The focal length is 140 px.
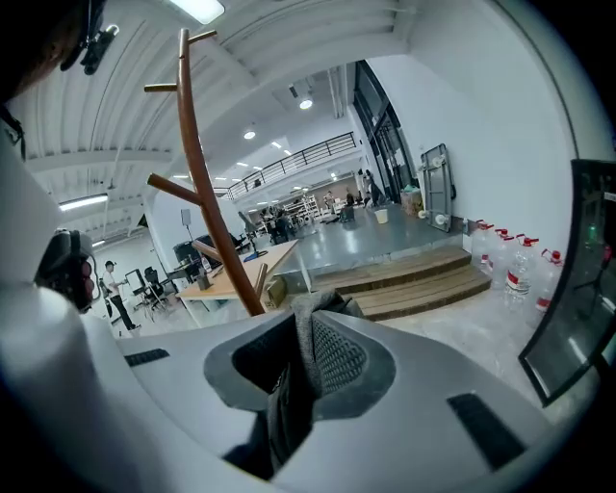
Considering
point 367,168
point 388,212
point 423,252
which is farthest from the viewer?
point 367,168

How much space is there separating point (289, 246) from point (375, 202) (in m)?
4.63

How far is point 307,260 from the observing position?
2.29m

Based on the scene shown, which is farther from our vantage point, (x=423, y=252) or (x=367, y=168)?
(x=367, y=168)

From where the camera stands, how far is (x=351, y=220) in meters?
4.04

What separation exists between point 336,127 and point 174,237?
7.22 metres

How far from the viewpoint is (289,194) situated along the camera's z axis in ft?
21.35

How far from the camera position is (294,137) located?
5566 millimetres

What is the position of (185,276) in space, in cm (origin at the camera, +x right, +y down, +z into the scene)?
(-208.6, 60.1, 206.0)

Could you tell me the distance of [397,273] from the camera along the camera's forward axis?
130.8 centimetres

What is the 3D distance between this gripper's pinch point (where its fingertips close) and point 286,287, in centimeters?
205.1

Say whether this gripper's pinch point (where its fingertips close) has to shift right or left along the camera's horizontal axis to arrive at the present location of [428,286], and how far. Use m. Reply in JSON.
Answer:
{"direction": "right", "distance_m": 1.143}

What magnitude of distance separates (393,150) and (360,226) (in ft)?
7.97

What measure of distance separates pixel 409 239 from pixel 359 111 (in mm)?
5456

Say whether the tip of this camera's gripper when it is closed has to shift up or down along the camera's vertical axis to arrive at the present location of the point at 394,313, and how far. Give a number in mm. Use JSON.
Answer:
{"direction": "down", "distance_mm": 551}

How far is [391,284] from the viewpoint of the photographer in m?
1.31

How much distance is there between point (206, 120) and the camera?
137.0cm

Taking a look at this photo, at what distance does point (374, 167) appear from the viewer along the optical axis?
15.975 feet

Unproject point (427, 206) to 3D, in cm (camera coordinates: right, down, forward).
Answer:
(189.4, -55.4, 183.2)

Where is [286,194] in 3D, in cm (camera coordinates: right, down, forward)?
(-89.9, -219.2, 652.7)

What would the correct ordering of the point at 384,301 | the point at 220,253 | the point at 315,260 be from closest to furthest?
the point at 220,253 → the point at 384,301 → the point at 315,260

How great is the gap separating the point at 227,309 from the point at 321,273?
66.28 inches

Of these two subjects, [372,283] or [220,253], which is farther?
[372,283]

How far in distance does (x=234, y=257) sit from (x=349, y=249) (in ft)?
6.63

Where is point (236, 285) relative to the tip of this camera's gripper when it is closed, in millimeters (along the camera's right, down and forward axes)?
(-121, 27, 140)

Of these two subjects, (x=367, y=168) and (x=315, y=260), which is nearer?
(x=315, y=260)

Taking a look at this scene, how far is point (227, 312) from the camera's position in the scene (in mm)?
2039
